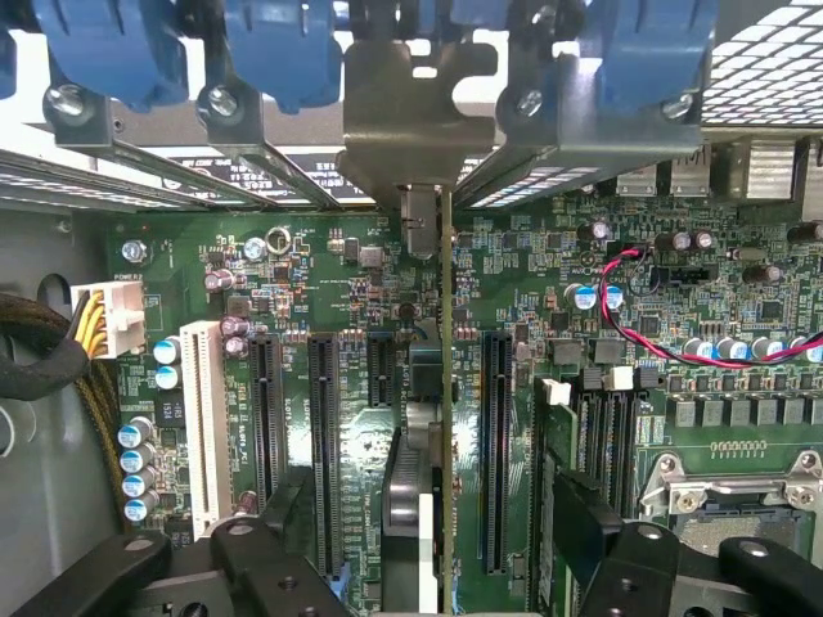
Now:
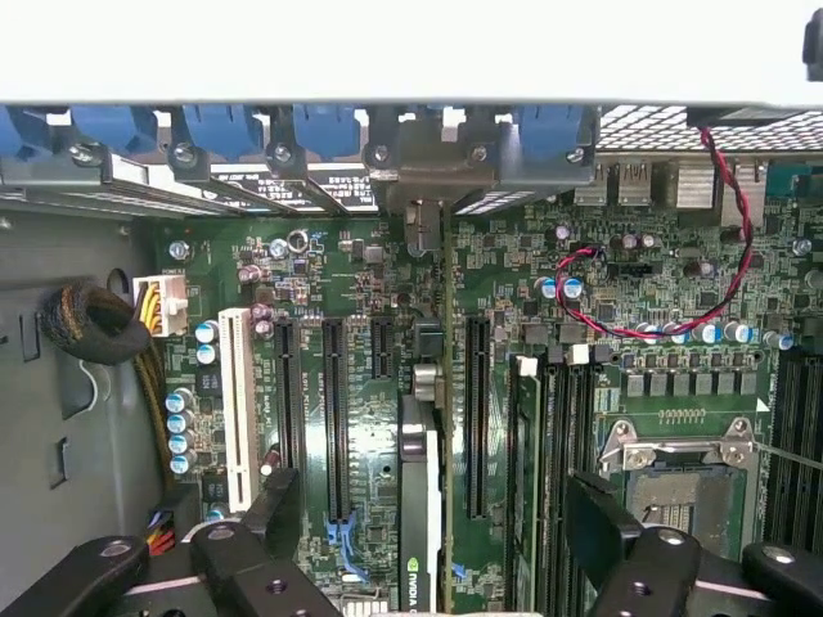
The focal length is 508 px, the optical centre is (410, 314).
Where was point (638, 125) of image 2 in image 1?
[727, 82]
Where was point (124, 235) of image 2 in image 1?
[63, 233]
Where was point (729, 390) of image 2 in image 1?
[798, 419]
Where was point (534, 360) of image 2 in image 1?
[566, 386]
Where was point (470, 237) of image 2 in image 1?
[487, 235]
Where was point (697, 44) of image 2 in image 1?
out of view
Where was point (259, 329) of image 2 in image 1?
[230, 348]
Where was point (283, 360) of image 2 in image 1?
[260, 385]
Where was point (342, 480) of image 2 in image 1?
[333, 527]
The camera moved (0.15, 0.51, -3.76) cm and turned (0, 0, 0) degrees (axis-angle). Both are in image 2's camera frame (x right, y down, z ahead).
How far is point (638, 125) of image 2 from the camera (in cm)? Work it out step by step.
Match in image 1: (727, 82)
Lens distortion: small
Corrected for the turn = (727, 82) rotated by (0, 0, 0) degrees = (727, 82)
Disparity in x = 727 − 638 = 89 px
Pixels from centre = 727 − 410 = 317 px
Depth = (focal length × move right − pixels from centre × move ahead) ÷ disparity = (508 × 0.15 − 317 × (-3.76)) ÷ 89 = (76.2 − (-1191.92)) ÷ 89 = 1268.12 ÷ 89 = 14.2 cm
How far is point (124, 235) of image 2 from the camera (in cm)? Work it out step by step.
Match in image 1: (63, 233)
Lens distortion: small
Corrected for the turn = (63, 233) rotated by (0, 0, 0) degrees = (63, 233)
Disparity in x = 63 − 124 = -61 px
Pixels from centre = 63 − 410 = -347 px
Depth = (focal length × move right − pixels from centre × move ahead) ÷ disparity = (508 × 0.15 − (-347) × (-3.76)) ÷ (-61) = (76.2 − 1304.72) ÷ (-61) = -1228.52 ÷ (-61) = 20.1 cm
